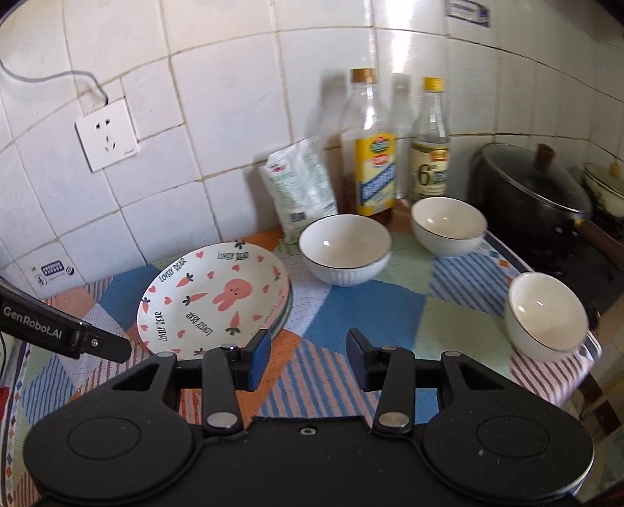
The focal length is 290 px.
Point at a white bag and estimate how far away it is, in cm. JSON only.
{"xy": [295, 176], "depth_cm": 41.6}
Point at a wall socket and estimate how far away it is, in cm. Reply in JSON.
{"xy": [105, 132], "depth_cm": 30.9}
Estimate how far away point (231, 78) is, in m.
0.33
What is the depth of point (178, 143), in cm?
36.6
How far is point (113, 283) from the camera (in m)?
0.44
